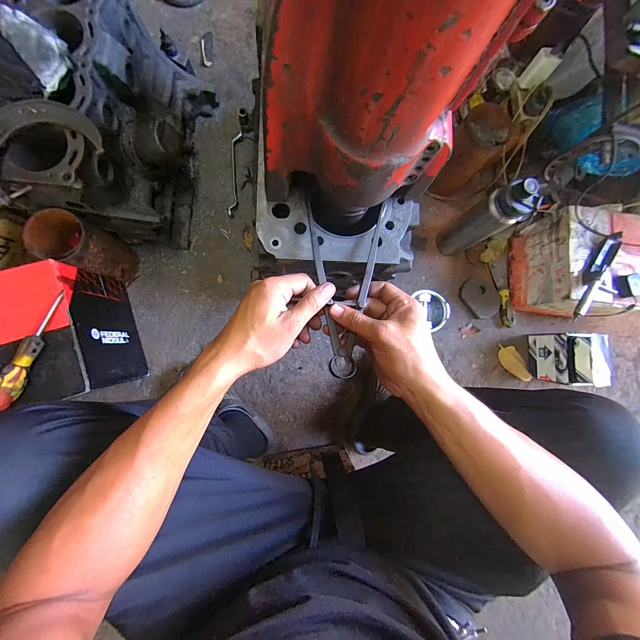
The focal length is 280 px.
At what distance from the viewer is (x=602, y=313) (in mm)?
663

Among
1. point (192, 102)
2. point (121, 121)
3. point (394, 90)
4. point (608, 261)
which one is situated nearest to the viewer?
point (394, 90)

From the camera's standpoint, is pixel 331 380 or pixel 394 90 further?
pixel 331 380

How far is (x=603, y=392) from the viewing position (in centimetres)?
77.8

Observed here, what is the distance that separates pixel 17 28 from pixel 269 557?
81.0 centimetres

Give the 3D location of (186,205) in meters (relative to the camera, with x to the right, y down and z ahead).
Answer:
(-0.325, -0.277, 0.671)

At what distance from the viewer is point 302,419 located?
69.6 centimetres

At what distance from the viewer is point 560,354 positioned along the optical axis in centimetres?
67.7

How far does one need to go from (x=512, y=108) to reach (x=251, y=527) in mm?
945

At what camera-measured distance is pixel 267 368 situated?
0.694 m

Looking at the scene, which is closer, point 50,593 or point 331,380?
point 50,593

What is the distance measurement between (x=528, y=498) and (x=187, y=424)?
1.038 feet

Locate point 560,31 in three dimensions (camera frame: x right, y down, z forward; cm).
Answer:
(61.4, -73.6, 71.5)

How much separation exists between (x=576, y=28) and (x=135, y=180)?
1.103 metres

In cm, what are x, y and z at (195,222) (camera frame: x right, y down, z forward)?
(-31.3, -24.3, 69.3)

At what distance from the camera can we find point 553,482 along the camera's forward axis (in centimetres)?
26.0

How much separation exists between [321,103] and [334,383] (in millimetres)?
603

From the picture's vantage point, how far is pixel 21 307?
0.466 meters

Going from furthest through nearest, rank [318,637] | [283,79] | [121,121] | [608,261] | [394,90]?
1. [608,261]
2. [121,121]
3. [318,637]
4. [283,79]
5. [394,90]

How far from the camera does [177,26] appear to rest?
731 mm

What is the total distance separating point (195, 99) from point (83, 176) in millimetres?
399

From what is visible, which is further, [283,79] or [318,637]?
[318,637]

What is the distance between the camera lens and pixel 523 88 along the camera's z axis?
2.021 feet
